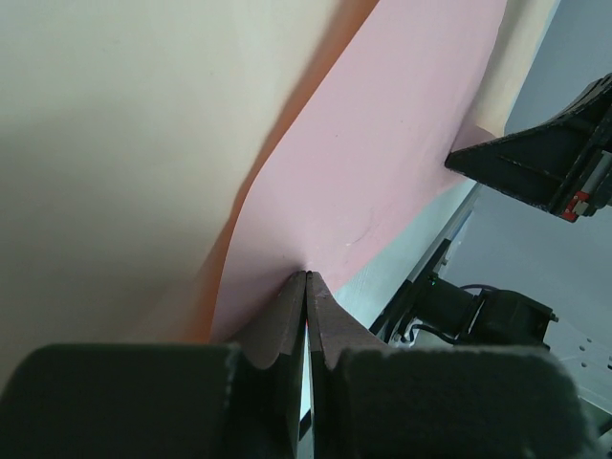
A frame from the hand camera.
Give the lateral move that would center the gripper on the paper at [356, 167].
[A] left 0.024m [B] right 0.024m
[B] right 0.024m
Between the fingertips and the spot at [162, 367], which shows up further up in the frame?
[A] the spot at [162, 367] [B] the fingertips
[B] the fingertips
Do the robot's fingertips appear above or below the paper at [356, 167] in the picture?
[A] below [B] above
[A] below
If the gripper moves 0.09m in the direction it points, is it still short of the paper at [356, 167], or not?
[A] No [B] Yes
[A] No
